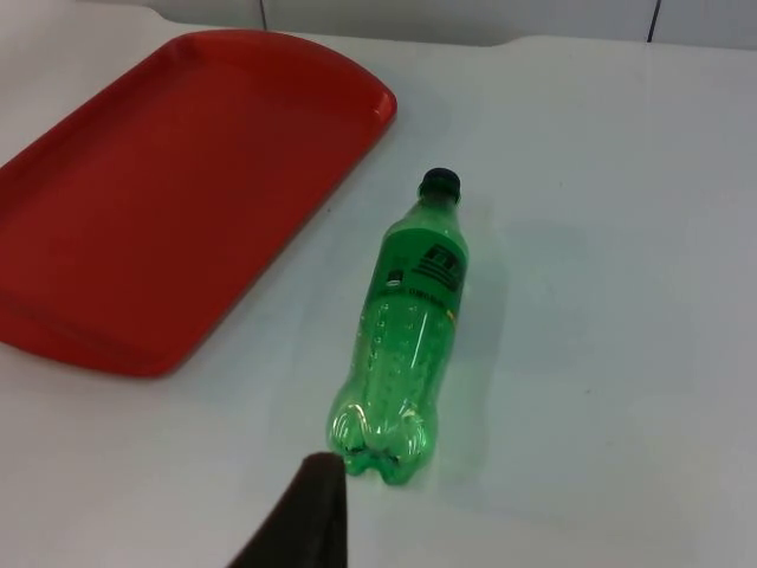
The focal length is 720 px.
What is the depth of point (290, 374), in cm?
47.6
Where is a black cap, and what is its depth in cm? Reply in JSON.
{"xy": [440, 180], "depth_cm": 53.0}
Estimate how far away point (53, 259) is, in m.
0.549
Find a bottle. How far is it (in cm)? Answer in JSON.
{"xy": [382, 419], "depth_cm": 40.0}
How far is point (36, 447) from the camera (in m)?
0.450
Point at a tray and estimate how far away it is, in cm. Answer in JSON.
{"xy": [156, 201], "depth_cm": 58.6}
